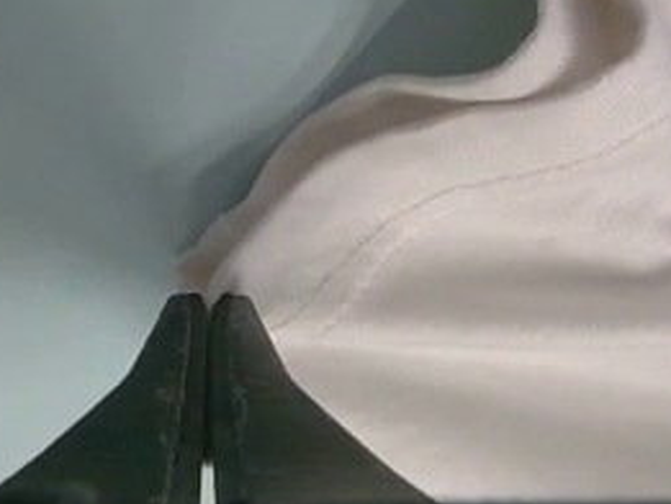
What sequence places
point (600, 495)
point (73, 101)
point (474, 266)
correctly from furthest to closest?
point (600, 495) → point (474, 266) → point (73, 101)

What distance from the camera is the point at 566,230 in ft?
0.591

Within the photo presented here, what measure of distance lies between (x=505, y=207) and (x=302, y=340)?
4.2 centimetres

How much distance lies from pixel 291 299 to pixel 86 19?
6.1 cm

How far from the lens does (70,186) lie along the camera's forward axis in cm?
14.9

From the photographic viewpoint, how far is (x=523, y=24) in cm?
16.8

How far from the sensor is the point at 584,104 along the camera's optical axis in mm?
167

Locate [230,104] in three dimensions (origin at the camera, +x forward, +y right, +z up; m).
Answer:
(0.150, -0.016, 0.023)

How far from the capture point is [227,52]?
14.5cm

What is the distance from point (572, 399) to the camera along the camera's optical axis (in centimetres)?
21.1

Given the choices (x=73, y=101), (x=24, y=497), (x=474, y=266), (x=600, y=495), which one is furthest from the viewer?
(x=600, y=495)

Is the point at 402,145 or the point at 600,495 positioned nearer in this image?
the point at 402,145

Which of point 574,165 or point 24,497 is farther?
point 574,165

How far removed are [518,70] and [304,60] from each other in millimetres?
37

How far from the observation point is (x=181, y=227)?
0.523 ft

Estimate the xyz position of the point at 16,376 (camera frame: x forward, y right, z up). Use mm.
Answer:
(159, -52, -20)

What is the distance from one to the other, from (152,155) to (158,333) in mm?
44

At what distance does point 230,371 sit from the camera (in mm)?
105

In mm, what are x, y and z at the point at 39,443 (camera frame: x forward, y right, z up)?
(167, -50, -32)

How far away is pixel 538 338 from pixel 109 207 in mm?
86

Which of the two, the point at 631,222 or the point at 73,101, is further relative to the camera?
the point at 631,222

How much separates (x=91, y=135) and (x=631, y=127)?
9.0cm

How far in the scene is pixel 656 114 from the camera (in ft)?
0.564
